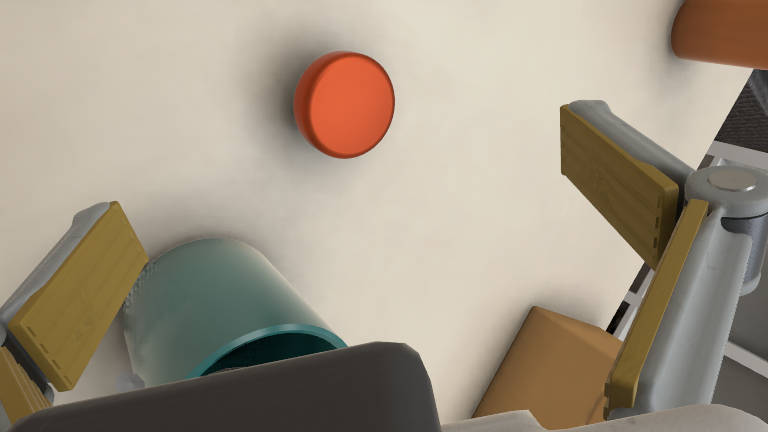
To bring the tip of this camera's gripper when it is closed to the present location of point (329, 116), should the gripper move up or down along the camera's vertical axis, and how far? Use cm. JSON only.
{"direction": "up", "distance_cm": 3.7}

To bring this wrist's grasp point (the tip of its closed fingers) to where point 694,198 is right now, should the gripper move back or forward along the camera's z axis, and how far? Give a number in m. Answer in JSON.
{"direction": "back", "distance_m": 0.063}

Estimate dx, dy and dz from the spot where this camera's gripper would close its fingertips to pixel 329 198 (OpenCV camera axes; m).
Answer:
(-0.019, 0.000, 0.131)

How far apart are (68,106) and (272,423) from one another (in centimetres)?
23.0

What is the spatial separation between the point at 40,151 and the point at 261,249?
0.378 feet

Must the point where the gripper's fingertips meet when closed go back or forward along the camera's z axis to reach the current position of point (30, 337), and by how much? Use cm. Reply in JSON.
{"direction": "back", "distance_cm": 5.1}

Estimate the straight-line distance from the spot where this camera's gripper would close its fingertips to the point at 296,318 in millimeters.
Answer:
66

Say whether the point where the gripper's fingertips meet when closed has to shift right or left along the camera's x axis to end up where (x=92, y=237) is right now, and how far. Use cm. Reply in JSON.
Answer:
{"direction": "left", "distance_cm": 7.2}

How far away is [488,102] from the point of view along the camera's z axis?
344 mm

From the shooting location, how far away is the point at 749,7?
1.238 feet

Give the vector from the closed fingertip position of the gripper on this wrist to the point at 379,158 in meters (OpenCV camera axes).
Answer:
(0.010, -0.024, 0.140)

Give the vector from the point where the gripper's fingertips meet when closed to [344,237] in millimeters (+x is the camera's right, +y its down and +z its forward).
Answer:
(-11, 24, 148)

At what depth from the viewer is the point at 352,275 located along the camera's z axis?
13.16 inches

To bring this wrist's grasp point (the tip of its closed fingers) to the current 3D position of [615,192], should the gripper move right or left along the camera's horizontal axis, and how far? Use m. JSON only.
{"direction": "right", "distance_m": 0.075}

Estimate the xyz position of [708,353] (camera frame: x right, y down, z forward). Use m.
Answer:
(0.052, 0.022, 0.083)

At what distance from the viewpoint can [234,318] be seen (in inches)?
7.90

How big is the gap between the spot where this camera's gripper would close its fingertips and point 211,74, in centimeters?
11.3

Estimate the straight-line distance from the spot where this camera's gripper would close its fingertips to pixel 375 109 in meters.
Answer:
0.10

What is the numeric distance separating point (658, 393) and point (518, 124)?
0.31m

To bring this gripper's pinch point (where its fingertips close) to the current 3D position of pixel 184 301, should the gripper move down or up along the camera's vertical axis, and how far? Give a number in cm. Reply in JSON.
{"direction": "down", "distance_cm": 4.7}
